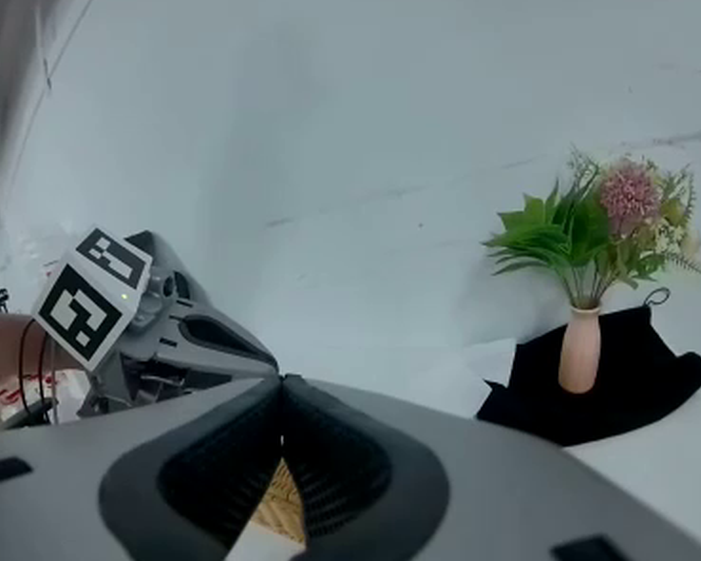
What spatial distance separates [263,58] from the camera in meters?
0.459

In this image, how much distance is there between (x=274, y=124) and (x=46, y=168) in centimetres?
170.6

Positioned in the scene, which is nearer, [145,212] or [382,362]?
[382,362]

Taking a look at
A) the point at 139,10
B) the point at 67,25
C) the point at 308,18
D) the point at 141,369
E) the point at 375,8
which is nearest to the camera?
the point at 141,369

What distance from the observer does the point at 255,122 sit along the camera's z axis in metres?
0.523

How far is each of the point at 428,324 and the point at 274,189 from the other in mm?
413

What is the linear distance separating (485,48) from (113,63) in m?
1.100

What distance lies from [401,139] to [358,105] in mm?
100

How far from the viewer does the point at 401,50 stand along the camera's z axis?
0.391 m

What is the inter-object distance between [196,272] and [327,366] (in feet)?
1.487

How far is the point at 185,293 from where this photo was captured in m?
0.741

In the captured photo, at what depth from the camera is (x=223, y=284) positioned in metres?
0.725

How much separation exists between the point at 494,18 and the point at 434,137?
0.221 m

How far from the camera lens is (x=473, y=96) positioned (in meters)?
0.391

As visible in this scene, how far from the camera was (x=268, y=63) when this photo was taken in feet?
1.513

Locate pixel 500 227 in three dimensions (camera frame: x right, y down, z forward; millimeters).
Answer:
(249, -80, 457)

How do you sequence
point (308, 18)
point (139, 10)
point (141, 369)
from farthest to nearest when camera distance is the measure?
point (139, 10), point (308, 18), point (141, 369)

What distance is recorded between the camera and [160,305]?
197mm

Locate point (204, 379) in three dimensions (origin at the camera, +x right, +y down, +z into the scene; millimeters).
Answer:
(-107, 78, 196)

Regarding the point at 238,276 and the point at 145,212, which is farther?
the point at 145,212

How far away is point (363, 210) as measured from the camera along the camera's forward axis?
52.4 cm

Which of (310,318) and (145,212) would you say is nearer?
(310,318)

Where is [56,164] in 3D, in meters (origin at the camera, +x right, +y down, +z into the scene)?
(-1.544, -0.573, 0.935)
